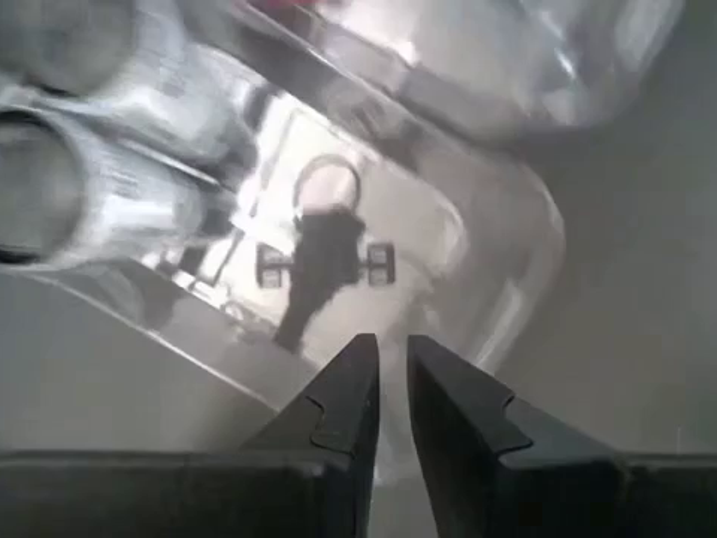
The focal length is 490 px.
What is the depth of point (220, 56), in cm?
30.6
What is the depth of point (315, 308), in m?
0.33
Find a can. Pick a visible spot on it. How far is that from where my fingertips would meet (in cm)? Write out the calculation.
Where the fingertips would meet: pixel (400, 357), depth ≈ 11.0 cm
Can: pixel (50, 199), depth ≈ 16.9 cm
Ahead = object depth - fingertip depth = 16.9 - 11.0 = 5.9 cm
Right of the fingertips ≈ -11.8 cm
Down from the fingertips ≈ -4.5 cm
Total distance = √(ahead² + right² + down²) = √(5.9² + (-11.8)² + (-4.5)²) = 13.9 cm
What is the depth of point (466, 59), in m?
0.32
